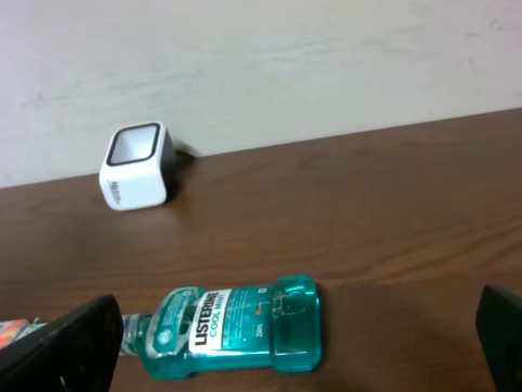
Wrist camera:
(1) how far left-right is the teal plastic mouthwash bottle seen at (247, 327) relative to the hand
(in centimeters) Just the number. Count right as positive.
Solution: -3.2
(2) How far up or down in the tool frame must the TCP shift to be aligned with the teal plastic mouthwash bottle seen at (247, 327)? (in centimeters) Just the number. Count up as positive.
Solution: -11.9
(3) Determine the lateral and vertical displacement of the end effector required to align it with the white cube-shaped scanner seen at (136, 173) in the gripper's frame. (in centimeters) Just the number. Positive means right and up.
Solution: (-20.9, -9.8)
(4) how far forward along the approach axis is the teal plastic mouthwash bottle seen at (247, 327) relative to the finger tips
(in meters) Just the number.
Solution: 0.117
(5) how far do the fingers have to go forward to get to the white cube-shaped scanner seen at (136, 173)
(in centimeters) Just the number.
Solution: 36.3
